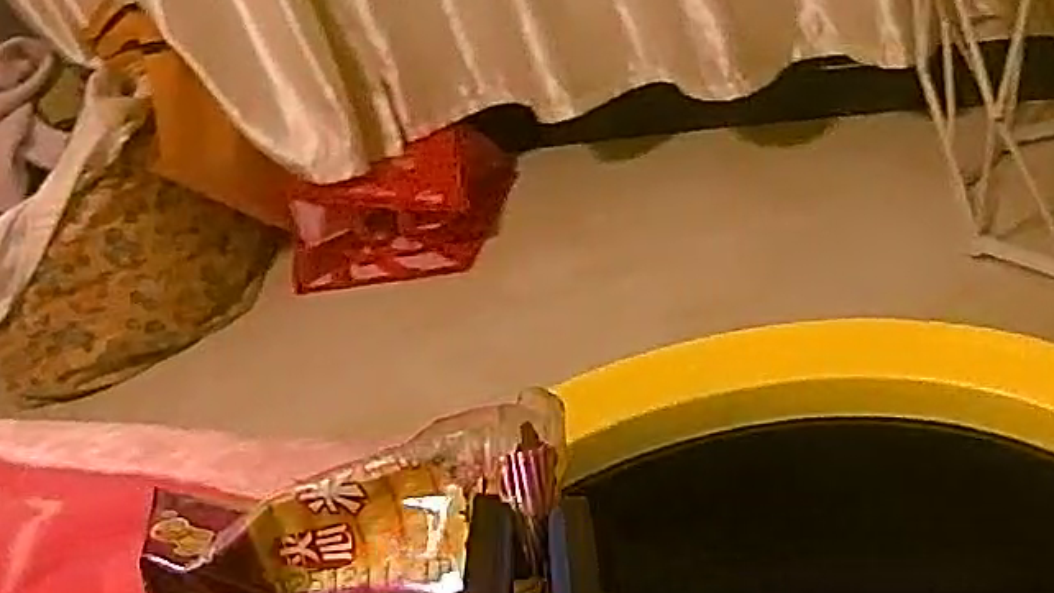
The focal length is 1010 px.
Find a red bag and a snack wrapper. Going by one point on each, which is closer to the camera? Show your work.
Red bag: at (421, 214), depth ~ 150.5 cm
Snack wrapper: at (357, 539), depth ~ 14.2 cm
Comparison: 14.2 < 150.5
Closer: snack wrapper
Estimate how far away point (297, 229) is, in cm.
156.7
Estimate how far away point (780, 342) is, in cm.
27.6
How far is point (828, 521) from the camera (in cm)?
27.7
